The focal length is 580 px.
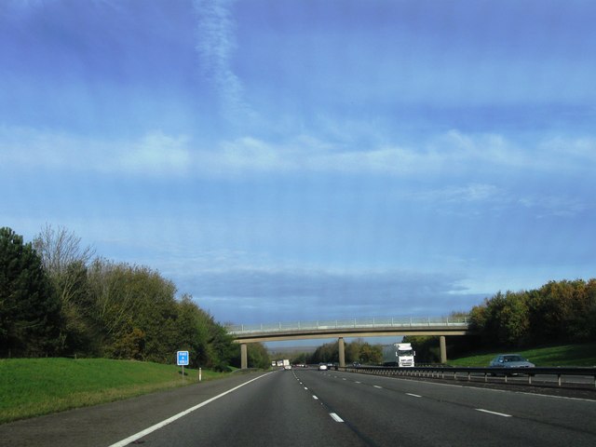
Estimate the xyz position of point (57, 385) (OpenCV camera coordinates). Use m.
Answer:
(-13.49, 9.06, 32.59)

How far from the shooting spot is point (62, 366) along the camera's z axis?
1586 inches

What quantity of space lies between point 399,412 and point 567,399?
7.09 metres

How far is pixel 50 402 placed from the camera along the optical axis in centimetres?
2289

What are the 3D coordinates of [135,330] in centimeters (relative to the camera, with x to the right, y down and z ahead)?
(-2133, 1399, 7631)

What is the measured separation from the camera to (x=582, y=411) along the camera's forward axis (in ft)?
51.4

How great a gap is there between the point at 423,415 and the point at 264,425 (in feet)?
14.5

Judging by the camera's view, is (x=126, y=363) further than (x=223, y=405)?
Yes

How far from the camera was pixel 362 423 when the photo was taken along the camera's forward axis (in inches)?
563

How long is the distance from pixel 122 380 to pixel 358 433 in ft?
118

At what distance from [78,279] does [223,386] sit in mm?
30282

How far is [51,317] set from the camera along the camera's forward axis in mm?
54781

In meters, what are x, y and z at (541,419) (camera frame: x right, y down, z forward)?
(5.88, 4.73, 14.03)

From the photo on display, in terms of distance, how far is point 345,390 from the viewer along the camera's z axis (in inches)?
1229

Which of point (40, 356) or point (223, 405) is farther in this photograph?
point (40, 356)

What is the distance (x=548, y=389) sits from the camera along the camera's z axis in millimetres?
26312

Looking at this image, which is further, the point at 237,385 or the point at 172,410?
the point at 237,385

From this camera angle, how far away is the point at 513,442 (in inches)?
412

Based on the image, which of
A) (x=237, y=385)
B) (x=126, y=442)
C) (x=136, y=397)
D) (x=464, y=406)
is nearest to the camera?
(x=126, y=442)

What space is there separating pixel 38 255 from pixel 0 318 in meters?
12.3

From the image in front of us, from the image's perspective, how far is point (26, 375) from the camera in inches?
1275

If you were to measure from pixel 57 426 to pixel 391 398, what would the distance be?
13502mm

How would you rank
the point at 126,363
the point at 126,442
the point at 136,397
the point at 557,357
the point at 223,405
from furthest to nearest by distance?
the point at 557,357 → the point at 126,363 → the point at 136,397 → the point at 223,405 → the point at 126,442
